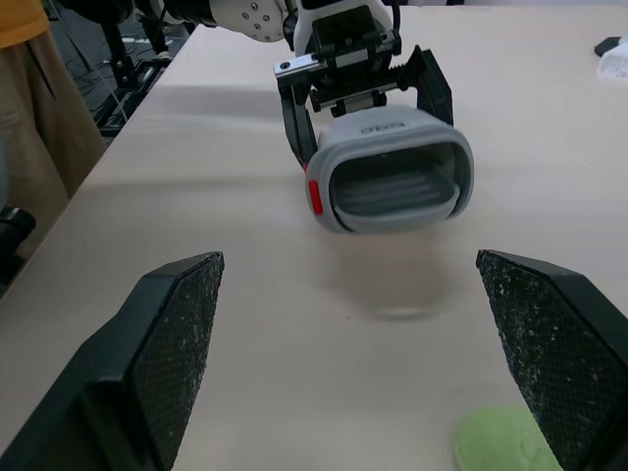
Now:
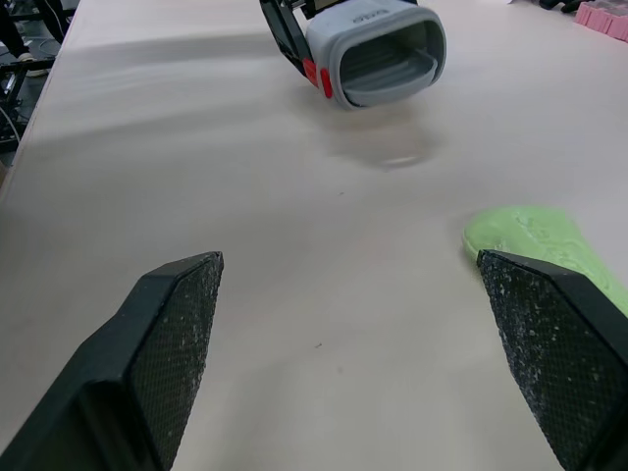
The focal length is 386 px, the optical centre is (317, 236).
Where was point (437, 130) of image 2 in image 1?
[498, 245]
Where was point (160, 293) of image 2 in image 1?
on the gripper
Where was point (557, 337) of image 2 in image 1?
on the gripper
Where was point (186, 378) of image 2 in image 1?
on the gripper
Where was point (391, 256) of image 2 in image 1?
[366, 419]
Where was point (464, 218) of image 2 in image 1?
[478, 389]
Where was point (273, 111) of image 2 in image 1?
hidden
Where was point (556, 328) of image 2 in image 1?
on the gripper
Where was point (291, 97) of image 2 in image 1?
hidden
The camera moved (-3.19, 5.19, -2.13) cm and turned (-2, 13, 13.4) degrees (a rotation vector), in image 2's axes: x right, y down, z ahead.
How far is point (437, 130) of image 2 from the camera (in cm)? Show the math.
Same point in image 1: (498, 245)
Lens distortion: small
Corrected for the turn = (498, 245) rotated by (2, -13, -13.4) degrees = (397, 202)
Parallax in y = 202 - 130 = 72 px
Pixels from centre = 202 - 236 = -34 px
Depth = (focal length · move down - pixels from centre · move ahead) / parallax = (386 · 5.19 - (-34) · (-2.13)) / 72 = (2003.34 - 72.42) / 72 = 1930.92 / 72 = 26.8 cm
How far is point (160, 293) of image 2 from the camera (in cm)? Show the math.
Same point in image 1: it moves with the camera, so can't triangulate
Depth ≈ 7.0 cm
